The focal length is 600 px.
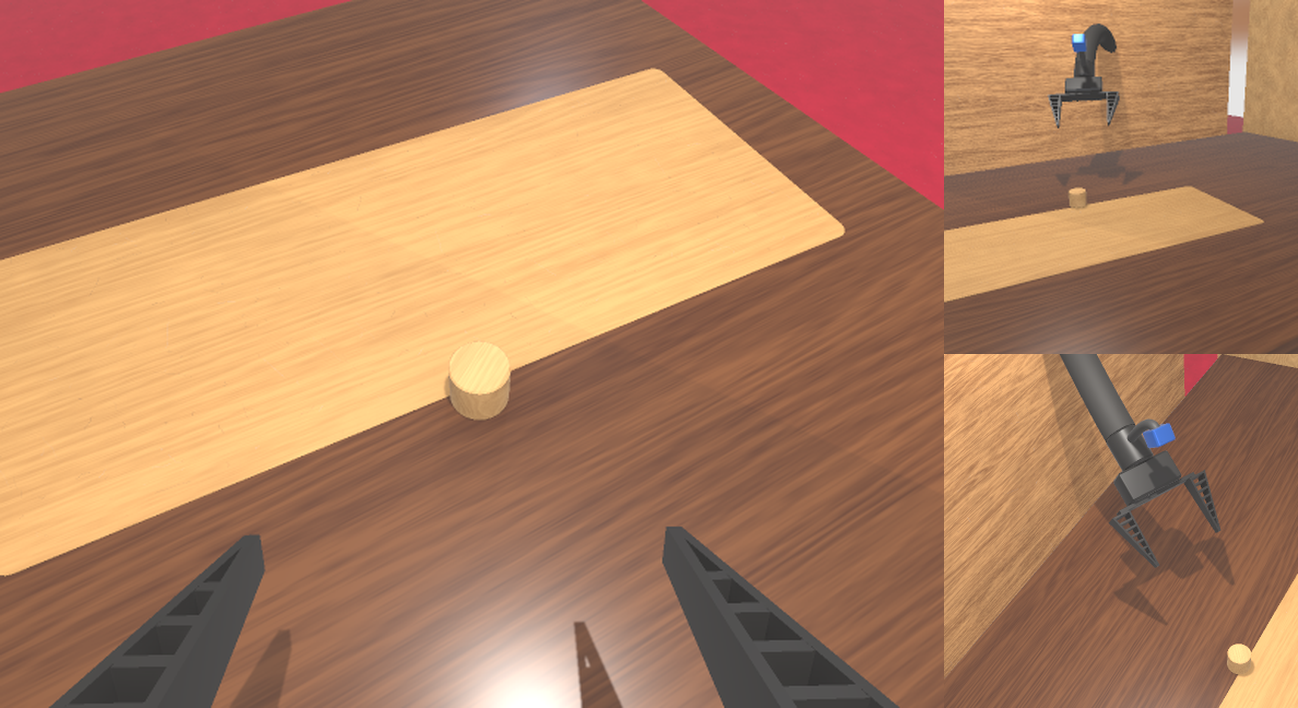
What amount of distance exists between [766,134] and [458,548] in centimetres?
40.9

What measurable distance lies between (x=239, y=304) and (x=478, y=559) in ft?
0.734

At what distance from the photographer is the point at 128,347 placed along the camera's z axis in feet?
1.215

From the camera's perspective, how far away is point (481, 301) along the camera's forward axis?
1.272 ft

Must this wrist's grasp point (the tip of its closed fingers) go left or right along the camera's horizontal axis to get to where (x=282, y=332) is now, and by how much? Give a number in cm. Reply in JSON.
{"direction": "left", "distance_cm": 11.7}

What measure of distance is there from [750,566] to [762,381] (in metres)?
0.111

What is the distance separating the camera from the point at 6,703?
263mm

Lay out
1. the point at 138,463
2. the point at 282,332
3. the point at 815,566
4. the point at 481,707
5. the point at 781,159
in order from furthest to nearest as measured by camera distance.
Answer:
the point at 781,159 > the point at 282,332 > the point at 138,463 > the point at 815,566 > the point at 481,707

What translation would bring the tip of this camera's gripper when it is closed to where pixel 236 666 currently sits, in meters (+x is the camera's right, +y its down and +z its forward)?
(-0.104, 0.089, 0.109)

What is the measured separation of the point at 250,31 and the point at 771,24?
190.5 cm

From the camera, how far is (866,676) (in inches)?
10.45

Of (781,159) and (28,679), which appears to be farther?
(781,159)

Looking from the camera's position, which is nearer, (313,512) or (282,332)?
(313,512)

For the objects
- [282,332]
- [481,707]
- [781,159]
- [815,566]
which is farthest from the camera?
[781,159]

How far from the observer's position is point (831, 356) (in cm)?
36.1

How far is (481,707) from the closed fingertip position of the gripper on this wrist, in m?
0.142

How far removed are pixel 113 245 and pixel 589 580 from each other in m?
0.382

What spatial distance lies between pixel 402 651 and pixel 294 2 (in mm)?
2256

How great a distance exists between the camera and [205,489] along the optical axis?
31.7 centimetres

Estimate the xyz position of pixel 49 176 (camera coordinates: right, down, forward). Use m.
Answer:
(-0.327, -0.137, 0.464)

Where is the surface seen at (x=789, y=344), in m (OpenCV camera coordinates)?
(0.194, -0.006, 0.367)

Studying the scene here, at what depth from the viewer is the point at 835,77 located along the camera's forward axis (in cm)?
172.9

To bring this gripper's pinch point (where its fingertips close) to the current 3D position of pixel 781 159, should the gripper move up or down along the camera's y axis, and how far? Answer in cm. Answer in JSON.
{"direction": "up", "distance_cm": 20.2}

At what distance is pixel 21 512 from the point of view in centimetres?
31.1

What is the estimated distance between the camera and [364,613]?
282mm

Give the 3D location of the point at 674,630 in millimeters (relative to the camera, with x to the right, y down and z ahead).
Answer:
(94, 128, 277)
